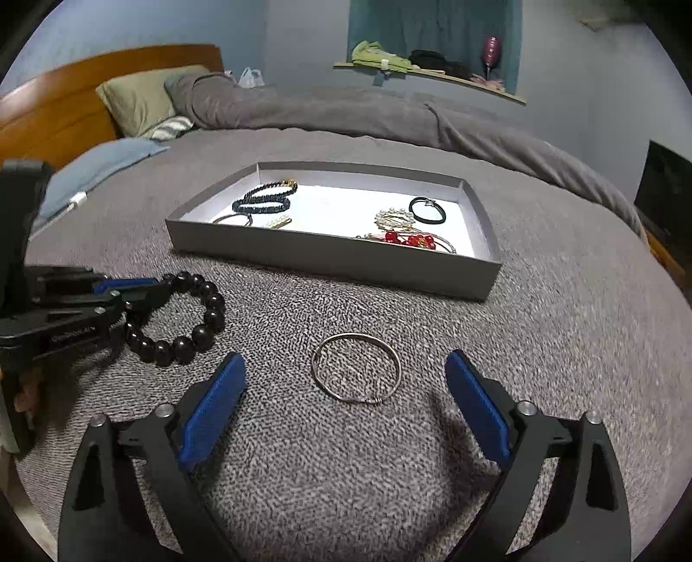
* **closer one (the point at (x=411, y=440), the tray at (x=328, y=259)):** The point at (x=411, y=440)
* **lens-to-point at (x=369, y=214) distance:** 282 millimeters
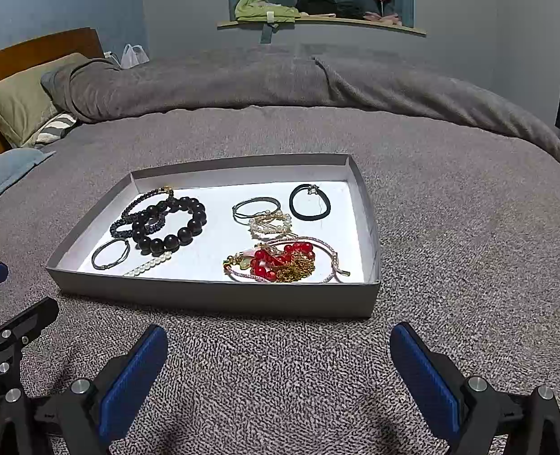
* **closer one (the point at (x=287, y=150), the shallow grey tray at (x=212, y=294)):** The shallow grey tray at (x=212, y=294)
* **lens-to-point at (x=122, y=181) distance:** 327 millimeters
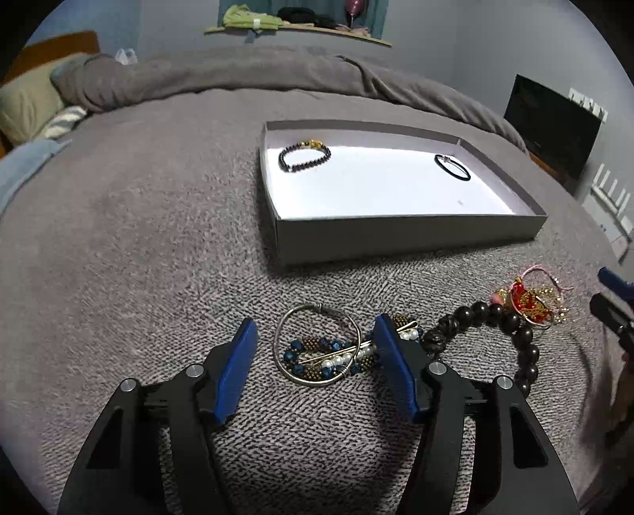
* **closer one (the point at (x=272, y=179), the pearl pin at (x=338, y=360)):** The pearl pin at (x=338, y=360)
* **lens-to-shallow grey tray at (x=408, y=234) distance:** 142 millimeters
